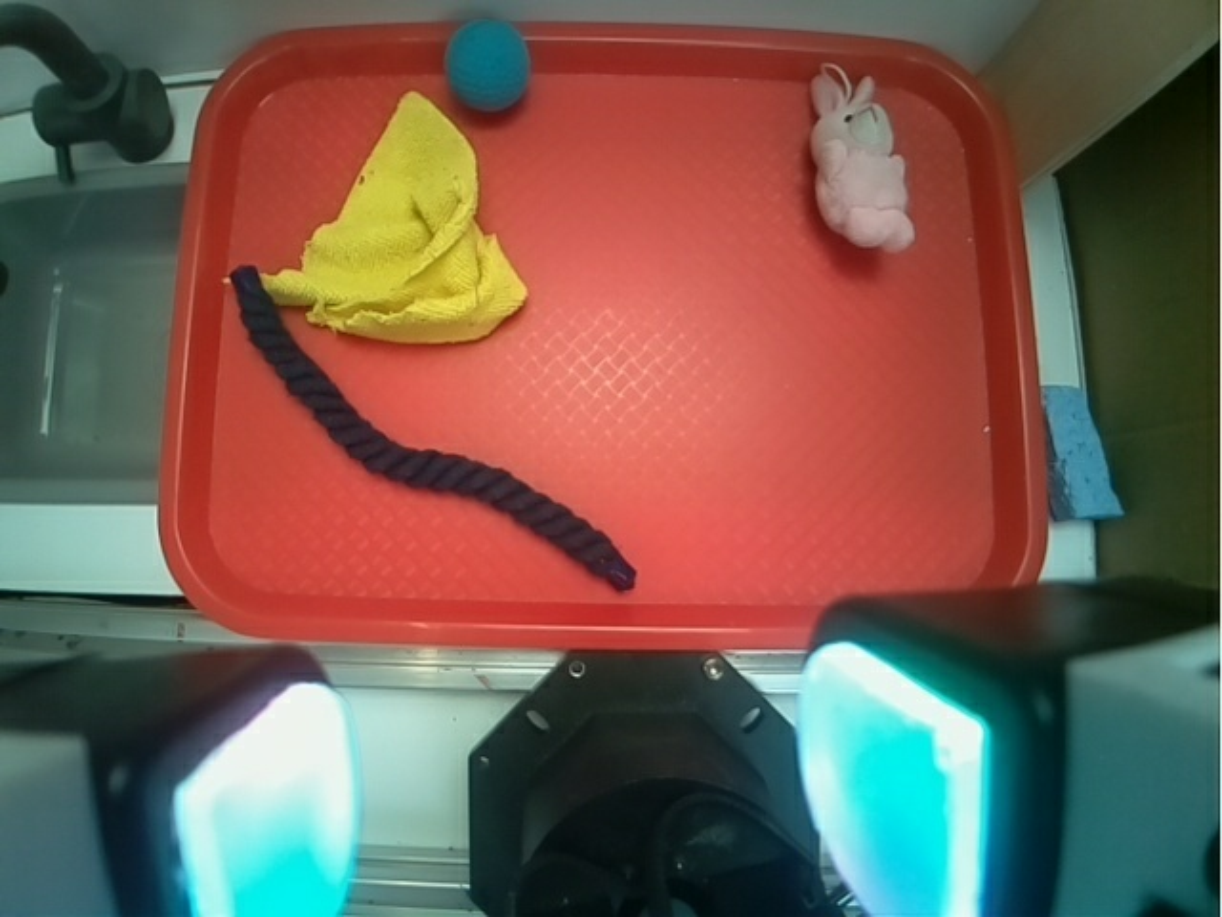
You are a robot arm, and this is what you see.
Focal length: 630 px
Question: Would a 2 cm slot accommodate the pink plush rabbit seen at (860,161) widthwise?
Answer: no

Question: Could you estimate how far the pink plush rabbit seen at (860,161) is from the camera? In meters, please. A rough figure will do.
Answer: 0.27

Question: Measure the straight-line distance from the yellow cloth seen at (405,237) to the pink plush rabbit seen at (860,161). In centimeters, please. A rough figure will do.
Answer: 21

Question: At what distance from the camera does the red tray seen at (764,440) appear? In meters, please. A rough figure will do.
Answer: 0.29

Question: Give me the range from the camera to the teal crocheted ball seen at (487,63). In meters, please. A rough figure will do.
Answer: 0.28

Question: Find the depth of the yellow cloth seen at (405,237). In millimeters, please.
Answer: 282

